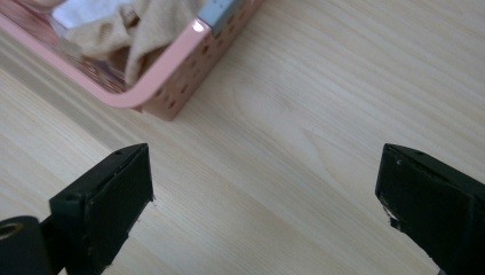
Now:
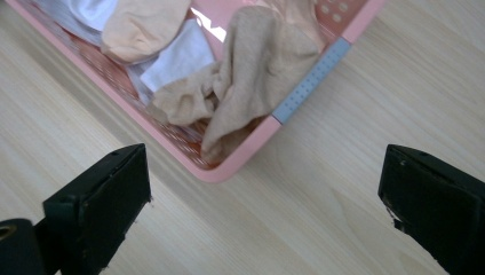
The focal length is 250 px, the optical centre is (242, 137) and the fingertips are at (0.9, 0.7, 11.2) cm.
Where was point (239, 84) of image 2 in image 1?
out of view
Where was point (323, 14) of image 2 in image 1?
out of view
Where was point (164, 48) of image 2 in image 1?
out of view
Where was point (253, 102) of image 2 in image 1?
[179, 13]
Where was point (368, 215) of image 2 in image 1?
[349, 155]
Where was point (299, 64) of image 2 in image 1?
out of view
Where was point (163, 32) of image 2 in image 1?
out of view
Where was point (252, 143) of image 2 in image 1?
[173, 53]
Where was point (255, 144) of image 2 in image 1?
[178, 54]
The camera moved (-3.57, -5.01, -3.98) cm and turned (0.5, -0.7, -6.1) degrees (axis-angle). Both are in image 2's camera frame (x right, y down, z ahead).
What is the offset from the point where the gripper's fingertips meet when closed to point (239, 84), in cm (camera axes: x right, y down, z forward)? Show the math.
In image 1: out of view, so can't triangulate
Estimated depth ~ 19.0 cm
Right of the camera = (x - centre x) * depth / focal length = (239 - 242) * 19.0 / 250 = -0.2 cm
Down from the camera = (y - centre y) * depth / focal length = (84 - 137) * 19.0 / 250 = -4.0 cm
From the fingertips = (right, down, depth) - fingertips = (-0.2, -4.0, 19.0) - (0.9, 0.7, 11.2) = (-1.1, -4.7, 7.8) cm
Would closing now pinch that exact spot? no
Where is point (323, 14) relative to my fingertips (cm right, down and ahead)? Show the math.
In image 1: out of view, so can't triangulate
Estimated depth ~ 25.7 cm
Right of the camera ~ 8.4 cm
Down from the camera ~ -12.8 cm
From the fingertips = (right, down, depth) - fingertips = (8.4, -12.8, 25.7) - (0.9, 0.7, 11.2) = (7.5, -13.5, 14.5) cm
Would closing now pinch that exact spot? no
